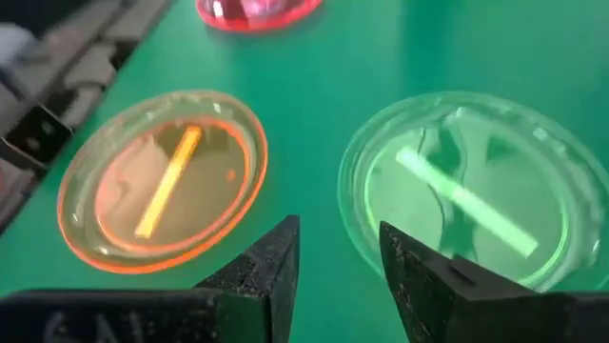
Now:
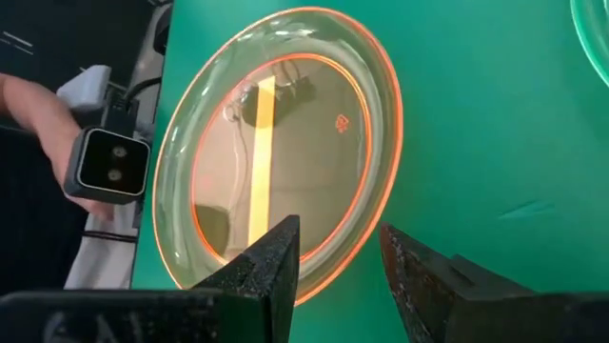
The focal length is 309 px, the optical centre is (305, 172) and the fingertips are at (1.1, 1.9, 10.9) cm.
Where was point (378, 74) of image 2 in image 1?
[260, 153]
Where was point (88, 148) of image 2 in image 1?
[24, 117]
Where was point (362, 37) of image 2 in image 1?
[257, 129]
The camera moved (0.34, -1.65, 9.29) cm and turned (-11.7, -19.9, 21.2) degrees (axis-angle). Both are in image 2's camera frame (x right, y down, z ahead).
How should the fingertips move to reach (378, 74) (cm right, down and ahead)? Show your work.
In image 1: (260, 153)
Lens distortion: small
Corrected for the turn = (260, 153) rotated by (11.7, 19.9, -21.2) degrees = (351, 87)
Parallax in x = 351 − 378 = -27 px
Pixels from centre = 351 − 305 = 46 px
Depth = (focal length × move right − pixels from centre × move ahead) ÷ parallax = (309 × 0.34 − 46 × 9.29) ÷ (-27) = (105.06 − 427.34) ÷ (-27) = -322.28 ÷ (-27) = 11.9 cm
Right of the camera = (x − centre x) × depth ÷ focal length = (378 − 305) × 11.9 ÷ 309 = 2.8 cm
Down from the camera = (y − centre y) × depth ÷ focal length = (74 − 172) × 11.9 ÷ 309 = -3.8 cm
From the fingertips = (right, down, depth) − fingertips = (2.8, -3.8, 11.9) − (1.1, 1.9, 10.9) = (1.7, -5.7, 1.0) cm
Between the fingers? no
